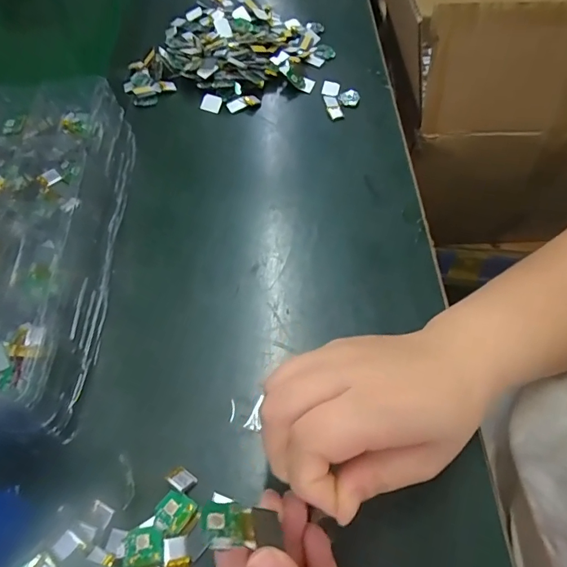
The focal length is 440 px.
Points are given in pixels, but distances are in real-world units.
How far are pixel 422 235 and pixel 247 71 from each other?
0.28 m

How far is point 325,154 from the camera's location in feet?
1.49

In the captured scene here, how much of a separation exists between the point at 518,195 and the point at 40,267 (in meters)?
0.61

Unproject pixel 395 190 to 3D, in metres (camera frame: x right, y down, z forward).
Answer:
(0.108, -0.090, 0.423)

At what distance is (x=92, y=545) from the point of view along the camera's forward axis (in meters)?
0.26

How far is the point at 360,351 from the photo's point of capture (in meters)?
0.22

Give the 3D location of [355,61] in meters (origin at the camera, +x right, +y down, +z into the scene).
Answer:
(0.088, -0.271, 0.539)

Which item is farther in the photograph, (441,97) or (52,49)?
(52,49)

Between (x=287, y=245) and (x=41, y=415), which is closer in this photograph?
(x=41, y=415)

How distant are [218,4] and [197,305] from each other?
46.3 centimetres

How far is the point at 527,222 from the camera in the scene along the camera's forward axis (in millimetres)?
676

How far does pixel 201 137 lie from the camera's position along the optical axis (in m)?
0.47

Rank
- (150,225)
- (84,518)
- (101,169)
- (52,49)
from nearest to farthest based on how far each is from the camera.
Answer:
1. (84,518)
2. (101,169)
3. (150,225)
4. (52,49)

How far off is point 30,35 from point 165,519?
1536 mm

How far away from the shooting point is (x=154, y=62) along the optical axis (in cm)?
51.9

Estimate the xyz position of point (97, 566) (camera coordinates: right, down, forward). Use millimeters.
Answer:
(-105, 160, 250)

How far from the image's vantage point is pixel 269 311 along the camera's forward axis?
14.04 inches

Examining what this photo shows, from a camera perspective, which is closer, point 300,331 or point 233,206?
point 300,331

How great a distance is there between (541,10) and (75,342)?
0.54m

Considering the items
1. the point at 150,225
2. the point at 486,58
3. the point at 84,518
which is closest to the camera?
the point at 84,518

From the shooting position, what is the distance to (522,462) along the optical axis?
274 mm

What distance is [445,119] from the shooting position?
1.700 ft

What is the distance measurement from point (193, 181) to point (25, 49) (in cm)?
127.2
